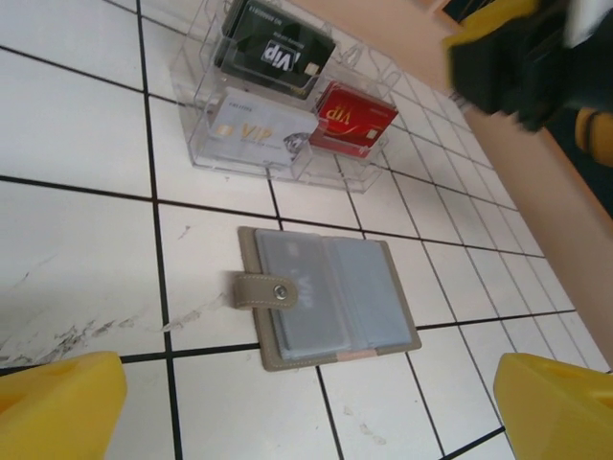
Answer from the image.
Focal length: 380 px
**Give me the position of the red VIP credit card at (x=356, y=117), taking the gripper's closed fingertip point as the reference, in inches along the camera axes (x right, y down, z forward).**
(1.8, -5.5, 10.0)

